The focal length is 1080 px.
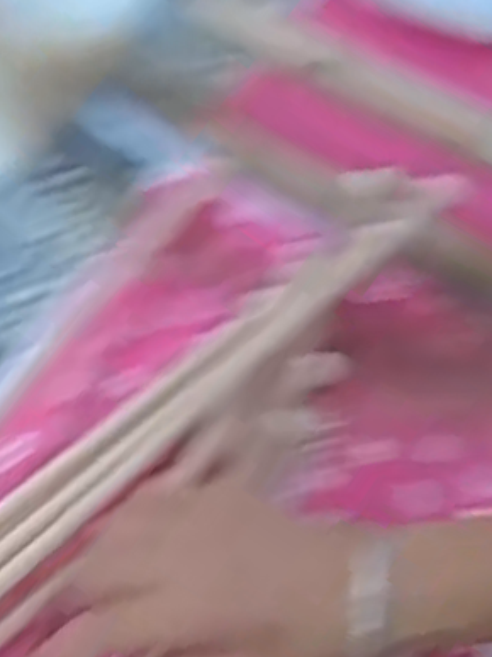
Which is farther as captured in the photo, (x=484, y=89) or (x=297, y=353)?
(x=484, y=89)

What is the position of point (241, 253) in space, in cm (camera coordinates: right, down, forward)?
(-0.3, -4.3, 62.8)

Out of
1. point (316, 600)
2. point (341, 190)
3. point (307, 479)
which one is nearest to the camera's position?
point (316, 600)

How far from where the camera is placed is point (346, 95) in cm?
67.7

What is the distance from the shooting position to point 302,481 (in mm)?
563

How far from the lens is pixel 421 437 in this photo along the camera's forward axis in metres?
0.572

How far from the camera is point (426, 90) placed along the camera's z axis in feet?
2.194

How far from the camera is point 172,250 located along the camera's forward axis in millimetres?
634

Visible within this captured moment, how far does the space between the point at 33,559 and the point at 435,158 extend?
0.335 m

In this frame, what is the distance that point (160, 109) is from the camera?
68.3 cm

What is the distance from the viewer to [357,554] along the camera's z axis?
46.9cm

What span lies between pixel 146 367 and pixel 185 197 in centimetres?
11.1

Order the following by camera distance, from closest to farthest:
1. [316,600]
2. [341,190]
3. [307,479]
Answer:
[316,600] → [307,479] → [341,190]

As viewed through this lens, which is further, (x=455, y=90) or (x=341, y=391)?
(x=455, y=90)

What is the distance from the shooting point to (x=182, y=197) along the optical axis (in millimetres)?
644

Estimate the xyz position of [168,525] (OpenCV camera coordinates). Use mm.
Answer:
(-35, 89, 486)

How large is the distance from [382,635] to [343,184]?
0.892ft

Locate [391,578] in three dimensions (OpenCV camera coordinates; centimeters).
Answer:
(6.1, 10.6, 45.9)

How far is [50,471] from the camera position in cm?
54.4

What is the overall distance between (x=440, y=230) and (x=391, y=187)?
0.118 feet

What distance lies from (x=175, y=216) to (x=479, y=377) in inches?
7.86

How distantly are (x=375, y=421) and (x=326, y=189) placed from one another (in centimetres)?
14.4
